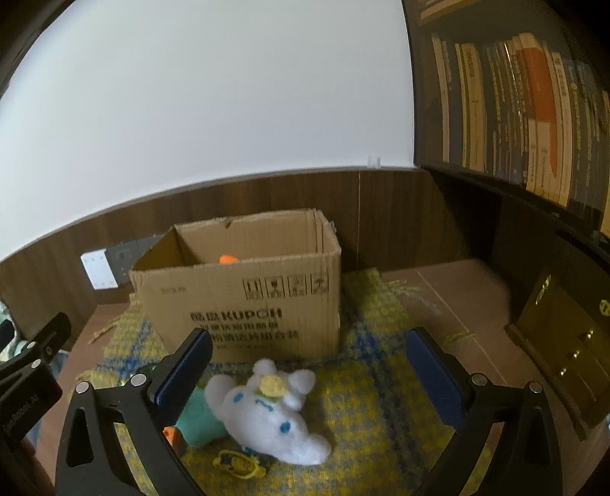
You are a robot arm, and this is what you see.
Compare the depth of point [184, 441] and point [142, 345]; which is closer to the camera? point [184, 441]
Looking at this photo, what's the depth of point [317, 232]? (in meters) Digits only. 0.348
Could you estimate how far point [303, 126] is from the camera? (in meters) Digits only. 0.354
Along the viewing direction, how far away is point [269, 250]? (in meters) Digits only. 0.359
camera to point [312, 150] distance pls
(in meters) Digits only. 0.376
Point [176, 102] — depth? (in meters) Digits only. 0.288
How far is point [142, 345] located from point [176, 102]? (in meters) Digits only. 0.412
